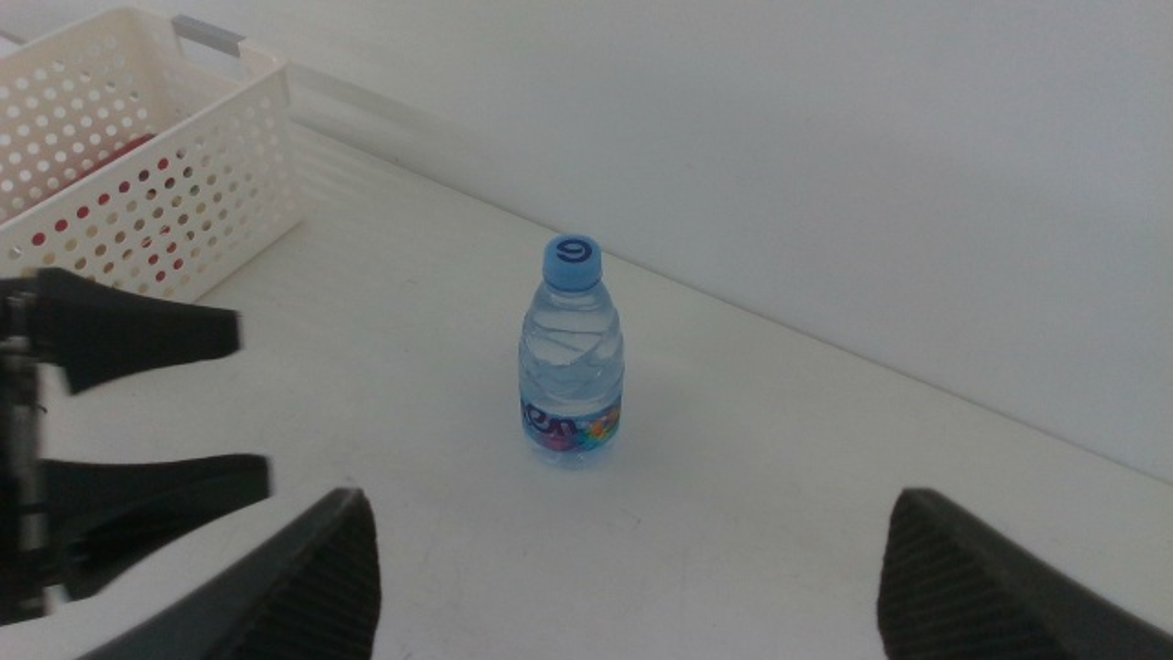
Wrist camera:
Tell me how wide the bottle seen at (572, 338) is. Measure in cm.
Roughly 6.1 cm.
